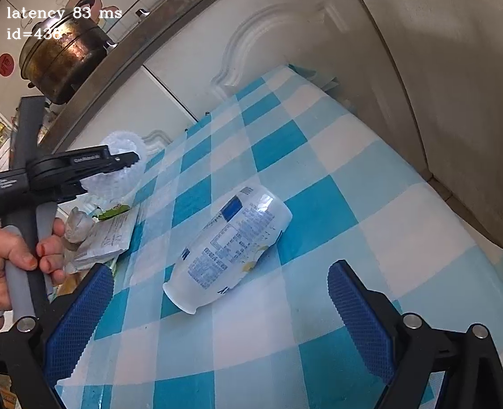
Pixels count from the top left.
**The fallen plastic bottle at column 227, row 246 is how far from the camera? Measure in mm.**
The camera is 165 mm from the fallen plastic bottle at column 227, row 246.

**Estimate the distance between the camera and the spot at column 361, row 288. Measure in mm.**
It's about 92 mm away.

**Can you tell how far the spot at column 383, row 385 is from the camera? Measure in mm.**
The spot at column 383, row 385 sits about 93 mm away.

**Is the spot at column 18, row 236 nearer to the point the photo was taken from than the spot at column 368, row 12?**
Yes.

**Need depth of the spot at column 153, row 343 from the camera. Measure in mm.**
Maybe 192 mm.

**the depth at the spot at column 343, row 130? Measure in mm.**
Depth: 224 mm.

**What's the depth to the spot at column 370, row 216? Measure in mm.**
The spot at column 370, row 216 sits about 158 mm away.

